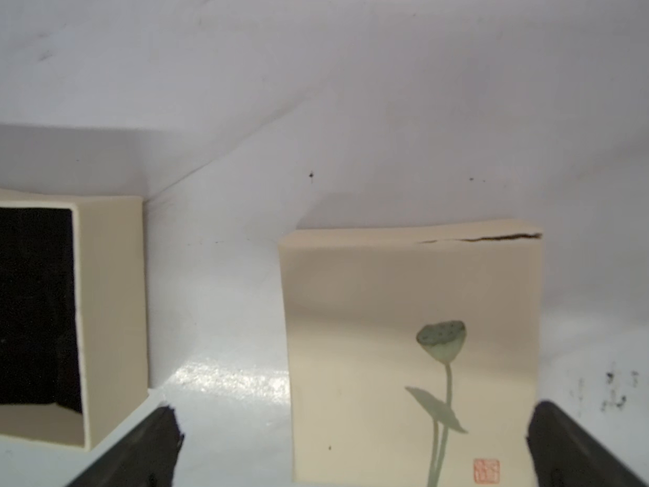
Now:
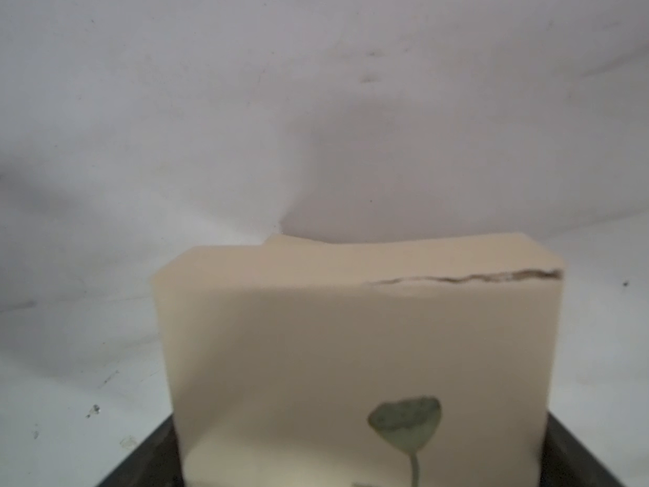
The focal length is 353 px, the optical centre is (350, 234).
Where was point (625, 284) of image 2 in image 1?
[316, 178]
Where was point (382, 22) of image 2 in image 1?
[49, 13]
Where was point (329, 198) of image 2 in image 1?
[49, 169]
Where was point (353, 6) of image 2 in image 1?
[25, 7]
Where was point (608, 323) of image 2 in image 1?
[315, 220]
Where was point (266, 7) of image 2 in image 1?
out of view
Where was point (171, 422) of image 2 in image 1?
on the gripper
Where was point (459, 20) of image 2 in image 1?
out of view
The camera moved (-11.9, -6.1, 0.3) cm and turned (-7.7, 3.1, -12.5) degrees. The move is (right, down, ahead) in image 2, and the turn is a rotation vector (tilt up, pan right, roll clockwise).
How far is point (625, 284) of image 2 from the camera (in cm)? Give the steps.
In image 1: (316, 178)
Lens distortion: small
Corrected for the turn = (316, 178) rotated by (7.7, -3.1, 12.5) degrees = (314, 119)
Disparity in x = 314 - 625 = -311 px
Pixels from centre = 314 - 350 = -36 px
Depth = (focal length * move right - pixels from centre * move ahead) / disparity = (353 * (-11.9) - (-36) * 0.3) / (-311) = (-4200.7 - (-10.8)) / (-311) = -4189.9 / (-311) = 13.5 cm
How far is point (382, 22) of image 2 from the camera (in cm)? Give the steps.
In image 1: (49, 13)
Lens distortion: small, but non-square pixels can throw off triangulation
Depth ~ 12.2 cm
